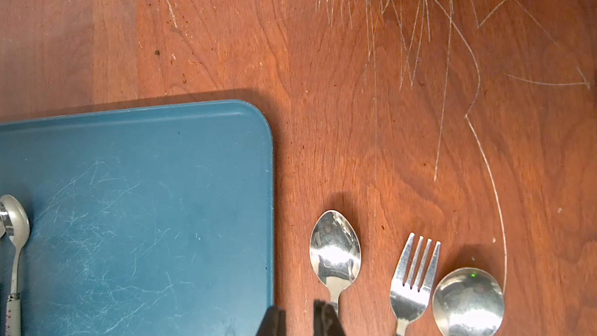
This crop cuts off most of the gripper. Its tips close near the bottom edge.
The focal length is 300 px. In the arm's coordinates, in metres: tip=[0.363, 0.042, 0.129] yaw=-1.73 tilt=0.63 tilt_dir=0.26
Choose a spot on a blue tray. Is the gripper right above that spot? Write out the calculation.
Blue tray: pixel (149, 214)
Going straight down, the gripper lands at: (306, 325)
Gap right in the picture: about -0.175 m
Gap up in the picture: about 0.018 m
Picture right, in the arm's axes = (cos(yaw), sin(yaw)) = (cos(-1.73), sin(-1.73)) = (-0.159, -0.987)
Picture up, in the arm's axes = (-sin(yaw), cos(yaw)) = (0.987, -0.159)
Move = gap right * picture right + gap up * picture up = -0.175 * (-0.159, -0.987) + 0.018 * (0.987, -0.159) = (0.046, 0.170) m
Goal = tip + move = (0.363, 0.042) + (0.046, 0.170) = (0.409, 0.212) m
Distance to move = sqrt(0.046^2 + 0.170^2) = 0.176 m
Lined up (within 0.02 m)? 0.176 >= 0.02, so no
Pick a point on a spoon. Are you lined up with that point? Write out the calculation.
Spoon: pixel (14, 223)
Going straight down, the gripper lands at: (306, 325)
Gap right in the picture: about -0.332 m
Gap up in the picture: about 0.006 m
Picture right, in the arm's axes = (cos(yaw), sin(yaw)) = (cos(-1.73), sin(-1.73)) = (-0.159, -0.987)
Picture up, in the arm's axes = (-sin(yaw), cos(yaw)) = (0.987, -0.159)
Move = gap right * picture right + gap up * picture up = -0.332 * (-0.159, -0.987) + 0.006 * (0.987, -0.159) = (0.059, 0.327) m
Goal = tip + move = (0.363, 0.042) + (0.059, 0.327) = (0.422, 0.369) m
Distance to move = sqrt(0.059^2 + 0.327^2) = 0.332 m
Lined up (within 0.02 m)? 0.332 >= 0.02, so no
